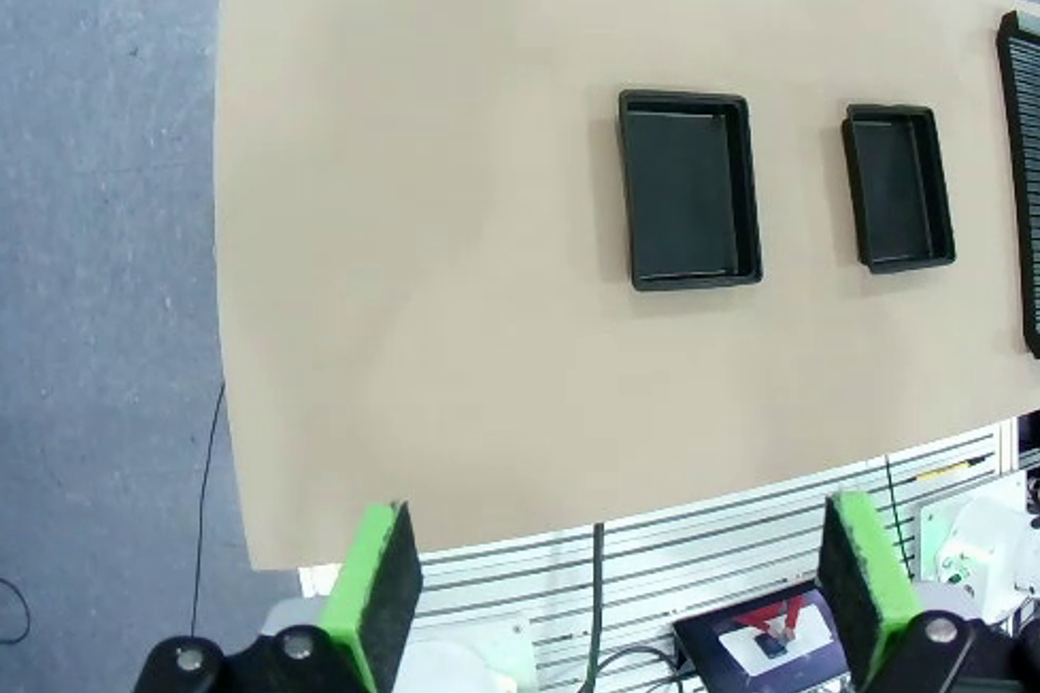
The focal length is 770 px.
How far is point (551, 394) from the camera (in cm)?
68.5
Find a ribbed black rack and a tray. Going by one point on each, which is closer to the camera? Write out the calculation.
Ribbed black rack: pixel (1036, 54), depth ≈ 96.0 cm
Tray: pixel (688, 141), depth ≈ 75.5 cm
Compare the depths: 75.5 < 96.0
Closer: tray
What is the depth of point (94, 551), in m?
1.212
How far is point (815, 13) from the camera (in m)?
0.831
